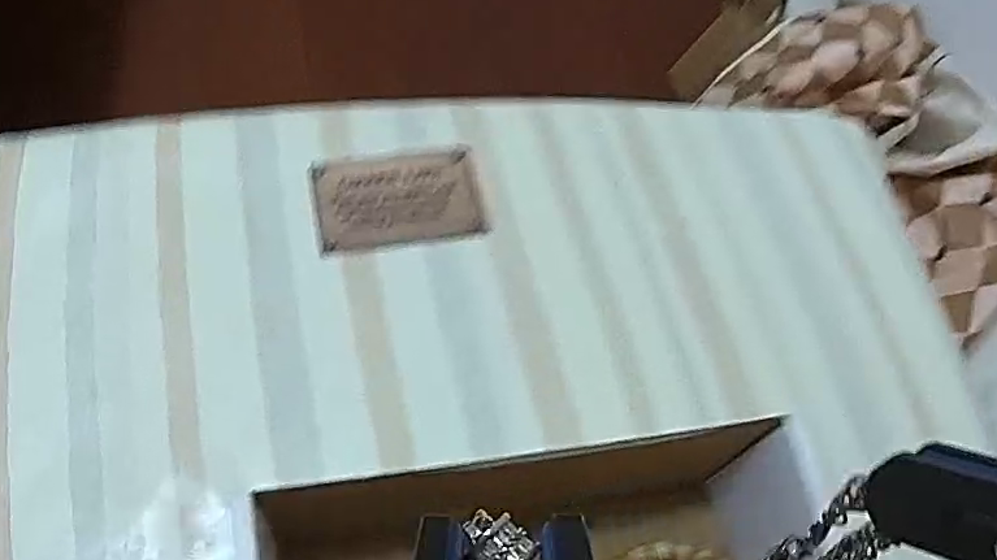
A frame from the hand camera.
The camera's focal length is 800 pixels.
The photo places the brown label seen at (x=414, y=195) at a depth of 13.9 inches.
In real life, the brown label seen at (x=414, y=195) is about 2.9 inches long.
